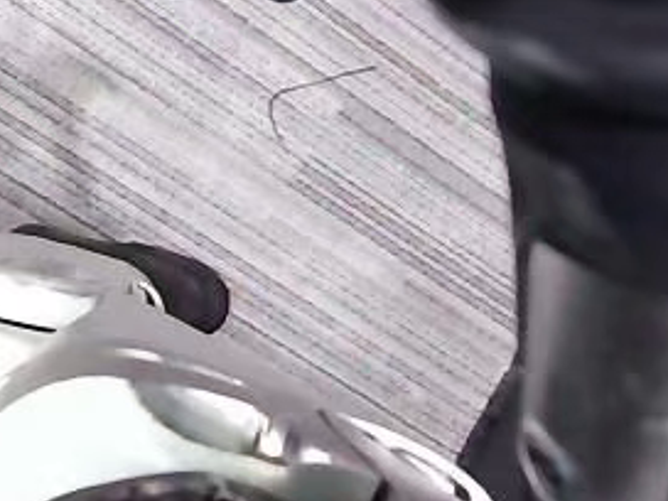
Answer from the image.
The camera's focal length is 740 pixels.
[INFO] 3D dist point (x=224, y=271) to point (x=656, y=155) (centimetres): 56.5
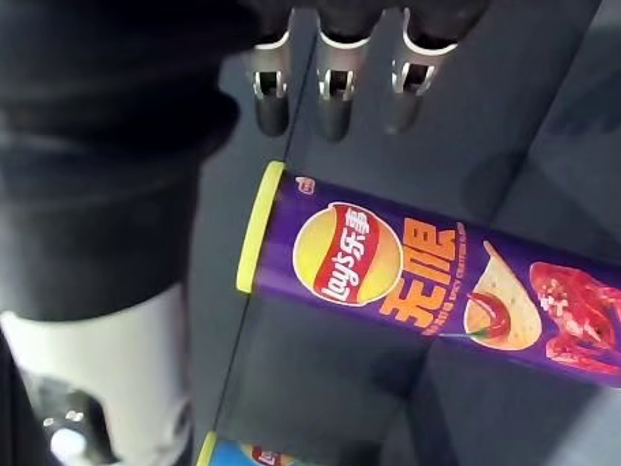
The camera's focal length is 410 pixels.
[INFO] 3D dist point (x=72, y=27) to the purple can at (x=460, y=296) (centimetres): 17.0
